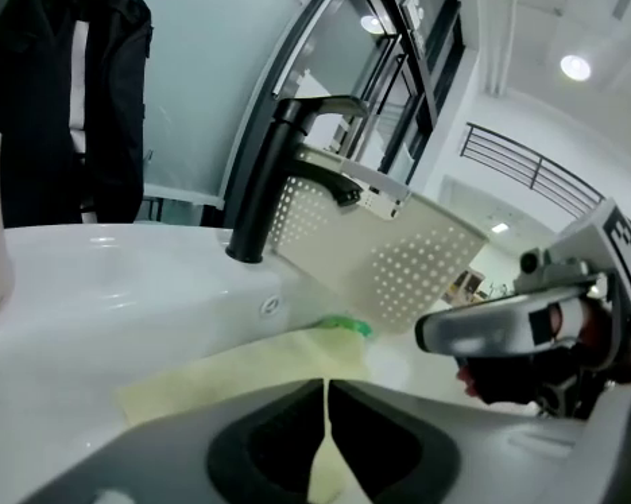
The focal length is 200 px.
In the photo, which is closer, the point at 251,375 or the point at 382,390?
the point at 382,390

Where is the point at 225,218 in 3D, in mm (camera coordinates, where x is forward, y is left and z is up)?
(1031, 471, 181)

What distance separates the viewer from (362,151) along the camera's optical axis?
1.68 m

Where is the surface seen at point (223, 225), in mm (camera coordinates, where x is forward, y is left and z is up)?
(1037, 489, 147)

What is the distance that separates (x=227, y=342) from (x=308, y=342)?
100mm

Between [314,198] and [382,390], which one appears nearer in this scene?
[382,390]

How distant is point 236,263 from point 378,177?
0.563 ft

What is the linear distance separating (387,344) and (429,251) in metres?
0.25

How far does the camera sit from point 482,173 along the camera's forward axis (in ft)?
10.62

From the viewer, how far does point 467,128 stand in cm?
328.0

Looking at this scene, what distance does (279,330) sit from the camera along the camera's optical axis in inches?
9.69

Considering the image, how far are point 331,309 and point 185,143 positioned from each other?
0.96m

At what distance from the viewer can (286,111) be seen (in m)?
0.18

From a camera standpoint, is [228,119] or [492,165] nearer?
[228,119]

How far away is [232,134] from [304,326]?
40.86 inches

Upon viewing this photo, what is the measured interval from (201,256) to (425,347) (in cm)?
21.3

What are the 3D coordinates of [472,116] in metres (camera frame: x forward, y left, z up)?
(3.218, -3.178, 2.930)

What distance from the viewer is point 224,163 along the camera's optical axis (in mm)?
981

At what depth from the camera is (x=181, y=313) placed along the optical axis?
137 mm

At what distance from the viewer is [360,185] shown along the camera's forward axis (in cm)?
19.9

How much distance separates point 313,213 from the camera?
238mm

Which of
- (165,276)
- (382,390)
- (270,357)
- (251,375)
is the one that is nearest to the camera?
(382,390)

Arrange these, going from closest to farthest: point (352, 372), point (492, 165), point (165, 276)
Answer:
point (165, 276) → point (352, 372) → point (492, 165)
